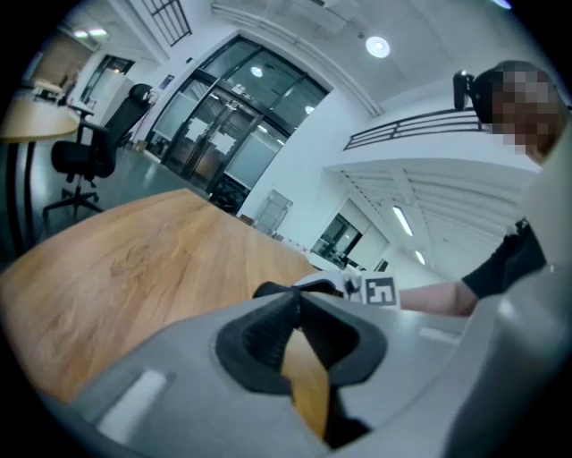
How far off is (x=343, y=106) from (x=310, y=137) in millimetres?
1421

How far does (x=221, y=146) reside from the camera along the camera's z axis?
2.710m

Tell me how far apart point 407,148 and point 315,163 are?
2.156 m

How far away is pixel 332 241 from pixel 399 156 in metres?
3.400

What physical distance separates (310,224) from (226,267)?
10.795 ft

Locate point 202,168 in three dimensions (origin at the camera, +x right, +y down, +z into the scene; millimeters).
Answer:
(-2178, -1392, 2751)

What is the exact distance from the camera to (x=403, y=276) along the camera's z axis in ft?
13.030

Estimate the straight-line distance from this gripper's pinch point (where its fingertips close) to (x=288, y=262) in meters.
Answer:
0.640

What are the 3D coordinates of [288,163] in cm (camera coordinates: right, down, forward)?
(-10.4, -148.0, 299.0)

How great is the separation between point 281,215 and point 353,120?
3.252 metres

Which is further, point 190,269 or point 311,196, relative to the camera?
point 311,196

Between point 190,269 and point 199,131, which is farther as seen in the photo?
point 199,131

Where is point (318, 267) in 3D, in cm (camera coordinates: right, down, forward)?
(85.2, 134.3, 427.0)

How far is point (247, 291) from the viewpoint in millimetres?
355

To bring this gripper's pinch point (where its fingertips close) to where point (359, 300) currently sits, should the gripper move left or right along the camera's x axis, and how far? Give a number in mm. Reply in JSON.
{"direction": "right", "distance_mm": 104}

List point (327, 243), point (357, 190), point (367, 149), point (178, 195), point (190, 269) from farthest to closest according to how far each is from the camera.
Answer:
point (327, 243) > point (357, 190) > point (367, 149) > point (178, 195) > point (190, 269)

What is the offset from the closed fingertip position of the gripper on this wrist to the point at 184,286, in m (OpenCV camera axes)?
(-0.246, 0.080, 0.125)

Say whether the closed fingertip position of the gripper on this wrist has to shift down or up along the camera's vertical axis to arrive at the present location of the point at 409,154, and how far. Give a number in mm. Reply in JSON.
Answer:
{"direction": "up", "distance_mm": 917}

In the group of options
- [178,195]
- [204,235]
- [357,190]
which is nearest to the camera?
[204,235]

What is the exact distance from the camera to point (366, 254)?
471.0cm

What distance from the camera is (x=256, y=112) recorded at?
263.9 centimetres

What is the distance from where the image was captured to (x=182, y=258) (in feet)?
0.961

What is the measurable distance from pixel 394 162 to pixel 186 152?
13.686ft

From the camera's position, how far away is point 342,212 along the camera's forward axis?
4.052m

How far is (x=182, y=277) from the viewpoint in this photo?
9.82 inches

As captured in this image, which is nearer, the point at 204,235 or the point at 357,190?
the point at 204,235

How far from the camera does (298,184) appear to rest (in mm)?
3186
